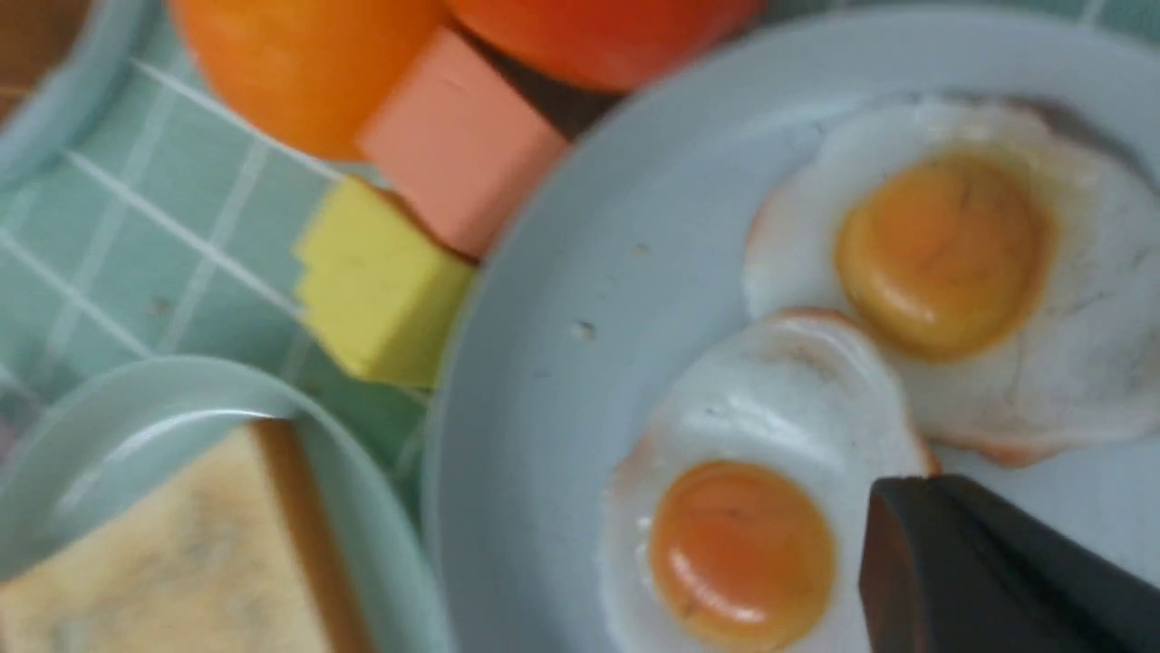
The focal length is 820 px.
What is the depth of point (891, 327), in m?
0.167
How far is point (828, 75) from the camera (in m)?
0.187
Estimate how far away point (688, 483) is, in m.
0.175
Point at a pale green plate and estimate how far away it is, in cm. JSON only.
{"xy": [134, 424], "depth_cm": 26.2}
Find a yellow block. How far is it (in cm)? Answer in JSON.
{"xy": [384, 284], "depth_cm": 19.2}
